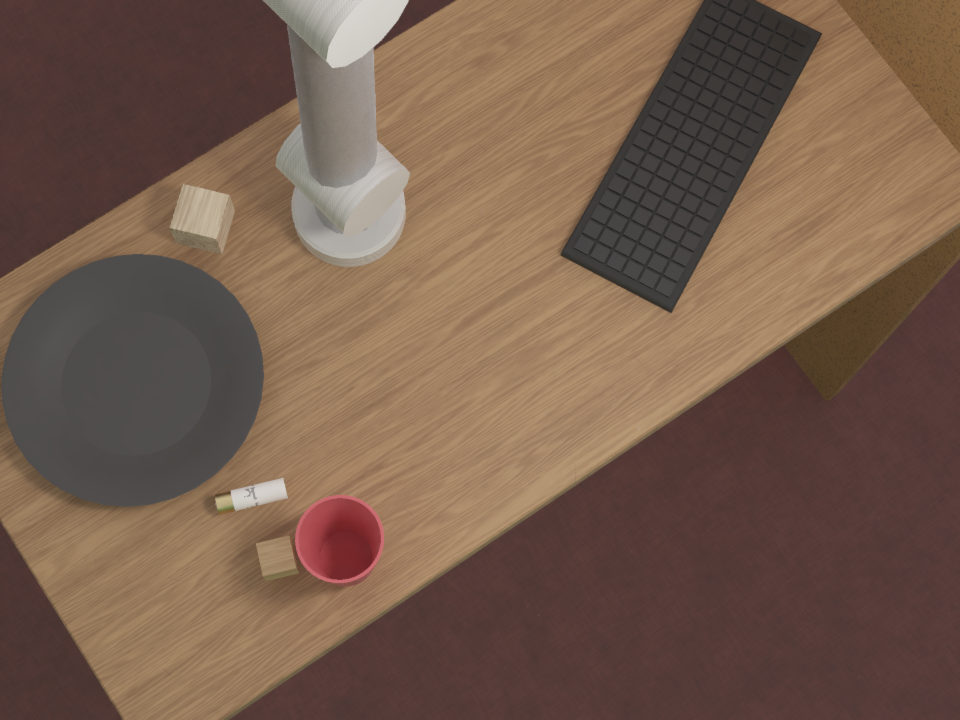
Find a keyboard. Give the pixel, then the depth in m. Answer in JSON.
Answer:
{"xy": [691, 148], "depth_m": 1.802}

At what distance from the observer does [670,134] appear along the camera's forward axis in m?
1.81

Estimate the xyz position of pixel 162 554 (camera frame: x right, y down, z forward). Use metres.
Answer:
(-0.315, 0.193, 1.694)

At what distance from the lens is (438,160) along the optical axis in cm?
181.1

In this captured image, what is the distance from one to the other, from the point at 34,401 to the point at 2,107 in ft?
3.80

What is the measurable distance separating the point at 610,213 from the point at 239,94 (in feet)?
3.74

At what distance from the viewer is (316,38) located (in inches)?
50.74

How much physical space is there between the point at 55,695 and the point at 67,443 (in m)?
0.91

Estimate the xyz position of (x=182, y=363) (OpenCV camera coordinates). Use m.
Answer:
(-0.303, 0.004, 1.742)

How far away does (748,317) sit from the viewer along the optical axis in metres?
1.77

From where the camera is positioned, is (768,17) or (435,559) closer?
(435,559)

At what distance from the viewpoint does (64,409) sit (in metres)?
1.73

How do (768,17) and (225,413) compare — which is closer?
(225,413)

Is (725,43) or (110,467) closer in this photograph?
(110,467)

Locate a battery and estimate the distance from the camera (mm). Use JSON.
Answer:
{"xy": [251, 496], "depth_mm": 1690}

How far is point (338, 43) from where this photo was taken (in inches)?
50.88

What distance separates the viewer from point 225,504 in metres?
1.69

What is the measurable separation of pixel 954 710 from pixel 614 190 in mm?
1151

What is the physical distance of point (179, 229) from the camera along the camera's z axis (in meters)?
1.73
